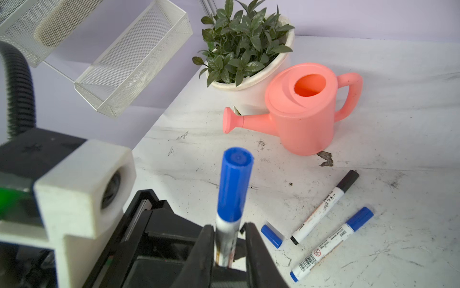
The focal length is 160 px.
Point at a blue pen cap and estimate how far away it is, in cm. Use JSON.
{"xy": [275, 240], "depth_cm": 25.3}
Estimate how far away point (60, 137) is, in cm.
7.1
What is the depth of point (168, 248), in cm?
11.4
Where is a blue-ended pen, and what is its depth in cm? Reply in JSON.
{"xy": [227, 220], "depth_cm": 7.9}
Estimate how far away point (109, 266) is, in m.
0.099
